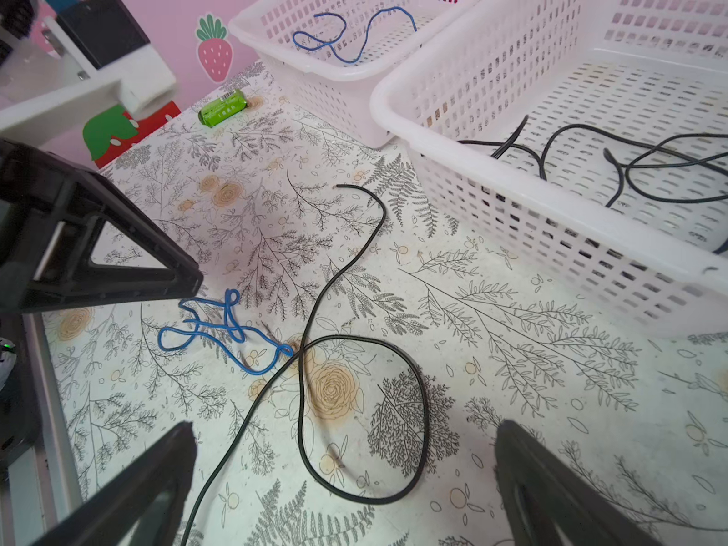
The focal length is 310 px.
Question: Distance of pixel x=12, y=200 from the lens, in centimetres? No need to be exact. Just the number.
Answer: 12

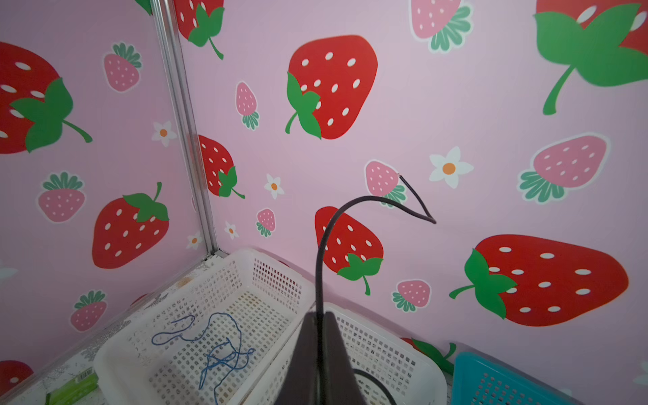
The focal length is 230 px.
Question: Distance of pixel x=215, y=86 from the lens, in centimetres? No need to be exact. Just the number.
Answer: 55

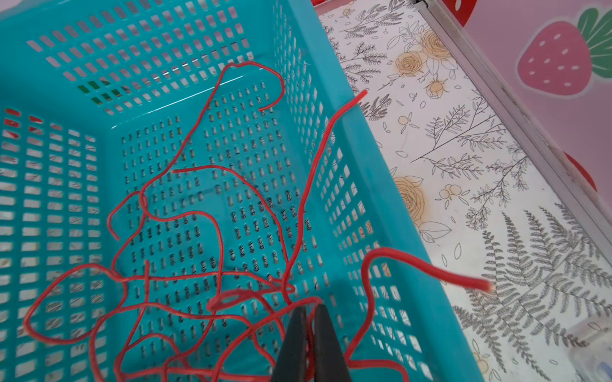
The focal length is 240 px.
Question: Distance of pixel x=510, y=162 from the lens, in centimetres? No need to be exact. Just the number.
Answer: 21

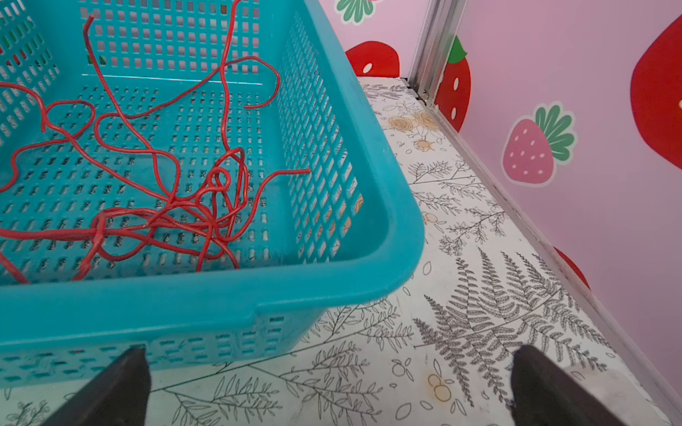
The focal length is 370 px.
Question: Distance of pixel x=525, y=9 from the lens, in centimetres? No need to be exact. Just the number.
Answer: 35

